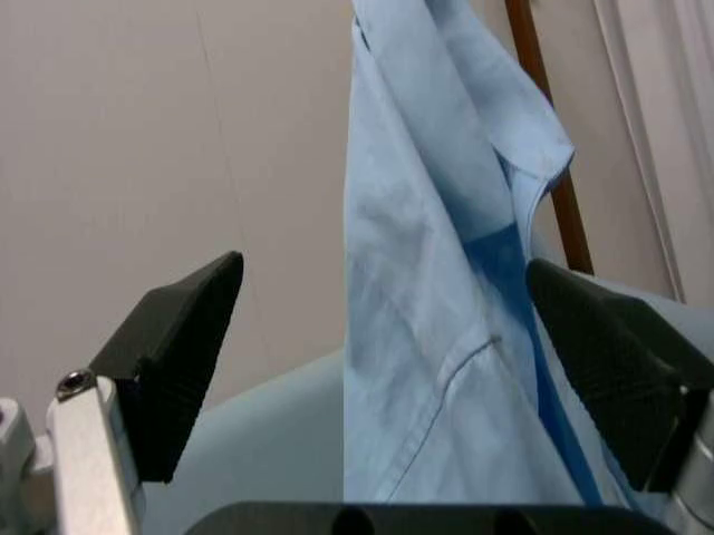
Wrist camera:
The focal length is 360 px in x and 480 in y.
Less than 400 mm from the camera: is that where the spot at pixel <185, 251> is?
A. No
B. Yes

A. No

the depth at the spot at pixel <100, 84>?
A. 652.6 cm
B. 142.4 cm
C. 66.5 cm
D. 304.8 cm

C. 66.5 cm

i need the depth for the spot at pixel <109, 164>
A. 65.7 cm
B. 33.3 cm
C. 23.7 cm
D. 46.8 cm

A. 65.7 cm

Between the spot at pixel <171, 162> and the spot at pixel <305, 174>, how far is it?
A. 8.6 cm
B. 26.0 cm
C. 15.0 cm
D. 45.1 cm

B. 26.0 cm

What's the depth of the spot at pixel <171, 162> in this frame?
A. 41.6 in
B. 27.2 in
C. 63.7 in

B. 27.2 in

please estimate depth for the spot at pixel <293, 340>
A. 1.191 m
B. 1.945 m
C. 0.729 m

C. 0.729 m

